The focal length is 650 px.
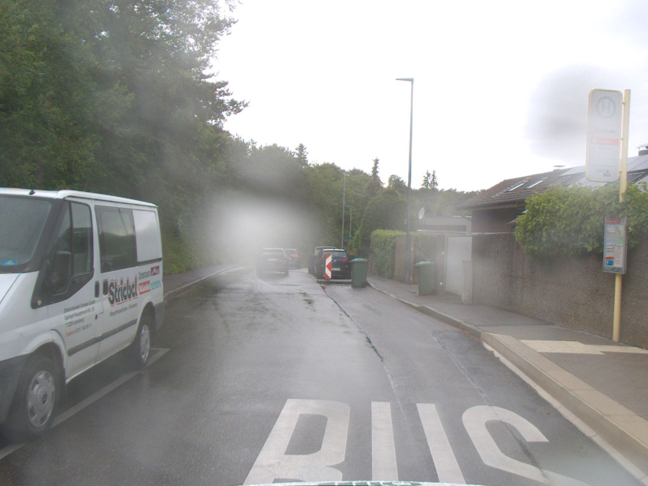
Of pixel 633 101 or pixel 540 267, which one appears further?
pixel 540 267

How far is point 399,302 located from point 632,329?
9194mm

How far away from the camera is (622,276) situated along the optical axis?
986cm

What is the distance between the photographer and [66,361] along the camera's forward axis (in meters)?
5.43

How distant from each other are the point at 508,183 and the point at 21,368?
39.5 meters

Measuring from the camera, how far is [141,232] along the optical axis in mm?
7727

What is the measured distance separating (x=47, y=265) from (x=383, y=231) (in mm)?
28291

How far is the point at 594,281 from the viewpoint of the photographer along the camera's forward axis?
11.1 meters

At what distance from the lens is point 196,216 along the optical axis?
1658 inches

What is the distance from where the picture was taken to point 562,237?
38.5ft

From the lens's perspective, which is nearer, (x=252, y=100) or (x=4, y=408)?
(x=4, y=408)

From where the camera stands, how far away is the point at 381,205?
125 feet

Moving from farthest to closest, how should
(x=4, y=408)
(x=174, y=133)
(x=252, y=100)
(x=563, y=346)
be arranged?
(x=174, y=133), (x=252, y=100), (x=563, y=346), (x=4, y=408)

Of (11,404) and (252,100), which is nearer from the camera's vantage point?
(11,404)

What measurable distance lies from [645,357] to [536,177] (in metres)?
31.2

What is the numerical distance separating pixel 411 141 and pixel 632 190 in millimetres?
16730

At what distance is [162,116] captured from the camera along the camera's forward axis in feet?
79.0

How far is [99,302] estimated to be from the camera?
6.22 m

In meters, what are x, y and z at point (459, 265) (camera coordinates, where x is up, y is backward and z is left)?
(-0.66, -20.40, -4.23)

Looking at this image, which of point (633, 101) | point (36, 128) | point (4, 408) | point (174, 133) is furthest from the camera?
point (174, 133)

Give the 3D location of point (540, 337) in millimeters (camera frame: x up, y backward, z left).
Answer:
(-1411, -10155, -3376)

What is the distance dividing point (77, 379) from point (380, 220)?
32.6m

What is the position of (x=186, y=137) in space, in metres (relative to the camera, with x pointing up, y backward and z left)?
(3.60, -23.64, 4.94)
